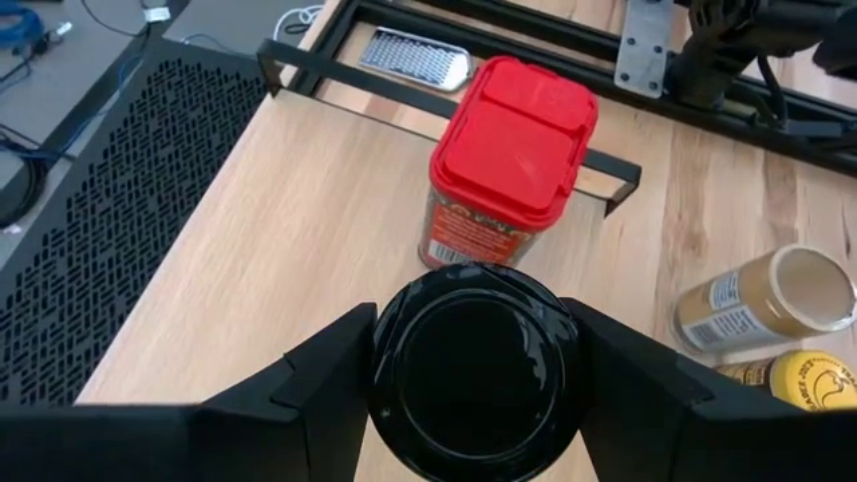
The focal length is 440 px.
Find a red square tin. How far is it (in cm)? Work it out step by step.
Location: (514, 159)
Edges: (433, 148), (568, 197)
Apparent size = sqrt((568 - 433)**2 + (197 - 148)**2) = 144 px
Physical size ~ 5.0 cm
Distance from the camera = focal length * physical size / apparent size = 440 * 5.0 / 144 = 15.3 cm
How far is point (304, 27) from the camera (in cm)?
144.2
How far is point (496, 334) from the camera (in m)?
0.09
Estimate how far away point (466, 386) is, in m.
0.09
